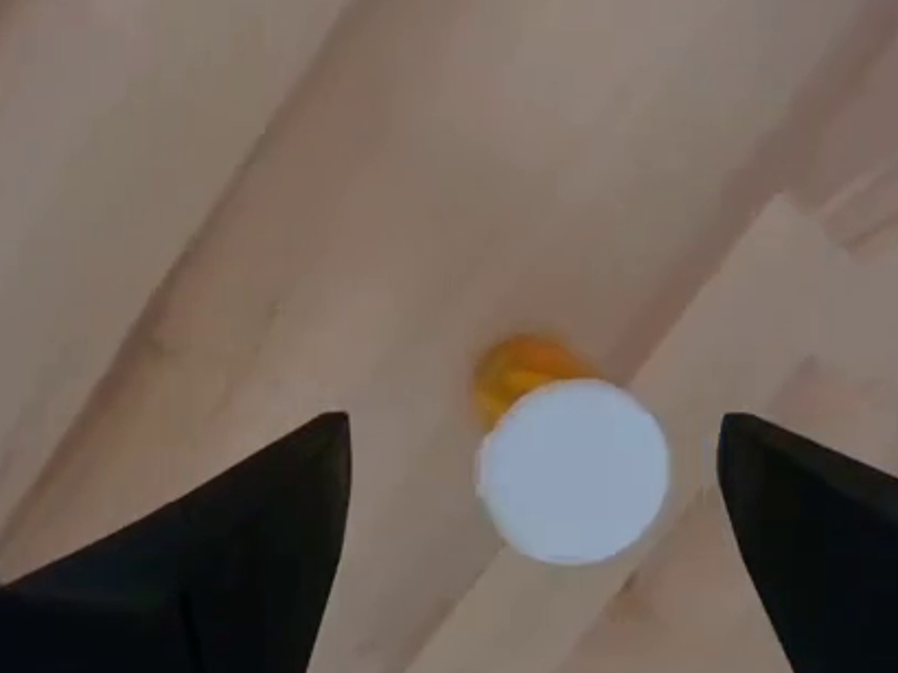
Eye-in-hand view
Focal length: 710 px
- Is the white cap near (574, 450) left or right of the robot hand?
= right
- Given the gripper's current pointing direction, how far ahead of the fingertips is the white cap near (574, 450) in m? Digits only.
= 0.051
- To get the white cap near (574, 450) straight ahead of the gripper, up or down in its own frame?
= down
